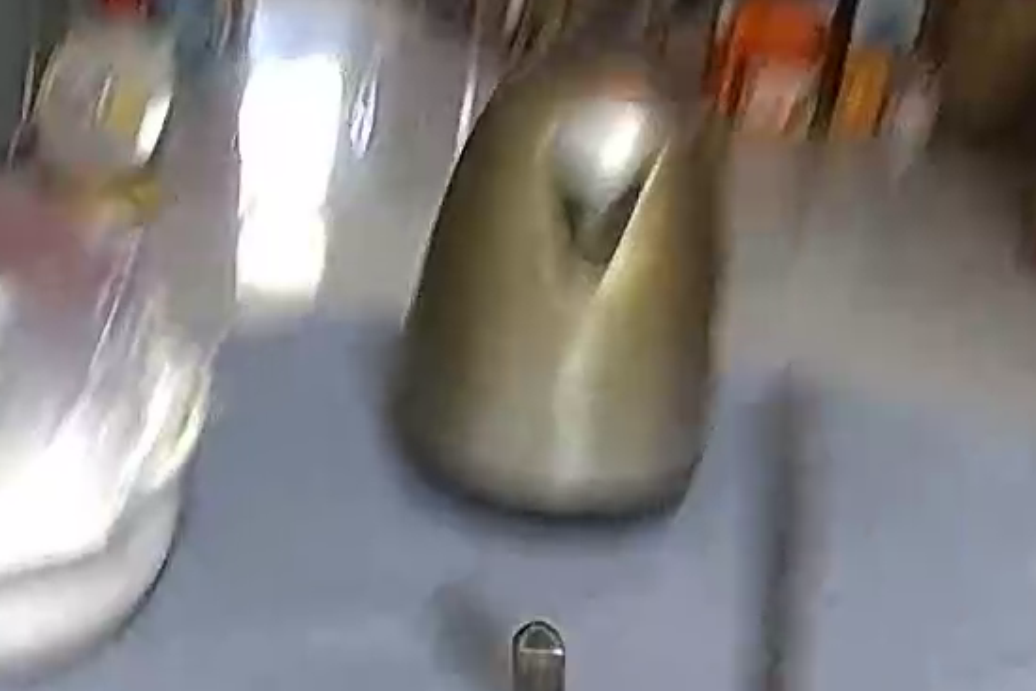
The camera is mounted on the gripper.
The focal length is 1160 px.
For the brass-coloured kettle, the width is 134 mm.
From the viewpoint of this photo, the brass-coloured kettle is 496 mm away.
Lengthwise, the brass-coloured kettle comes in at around 203 mm.
